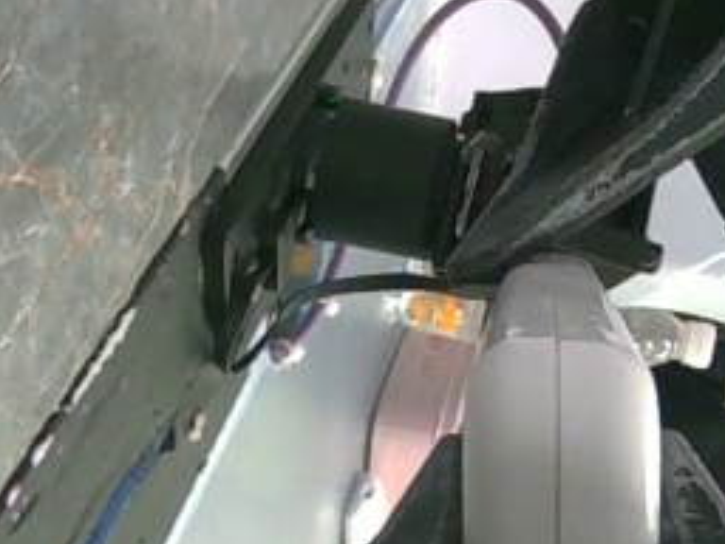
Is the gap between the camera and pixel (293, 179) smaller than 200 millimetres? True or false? False
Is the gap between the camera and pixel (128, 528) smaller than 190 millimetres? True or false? False
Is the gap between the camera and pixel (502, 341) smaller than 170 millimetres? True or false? True
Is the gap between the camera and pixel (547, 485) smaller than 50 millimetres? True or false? False
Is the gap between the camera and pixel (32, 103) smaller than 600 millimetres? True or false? True
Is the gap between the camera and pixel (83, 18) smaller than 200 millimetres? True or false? False
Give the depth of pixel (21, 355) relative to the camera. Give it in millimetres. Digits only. 333
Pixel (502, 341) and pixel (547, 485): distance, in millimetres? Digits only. 14
